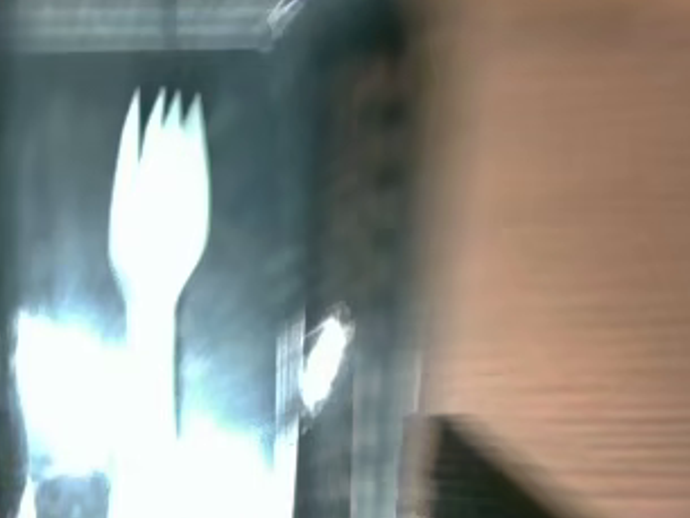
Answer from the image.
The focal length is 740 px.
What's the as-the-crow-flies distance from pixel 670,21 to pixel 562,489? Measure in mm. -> about 144 mm
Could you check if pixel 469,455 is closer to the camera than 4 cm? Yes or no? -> no
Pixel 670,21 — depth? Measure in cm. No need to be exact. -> about 21 cm
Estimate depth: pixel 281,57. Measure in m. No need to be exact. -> about 0.19 m
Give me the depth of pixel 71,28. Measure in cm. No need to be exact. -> about 18 cm
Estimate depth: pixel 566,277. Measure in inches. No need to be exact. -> about 9 in
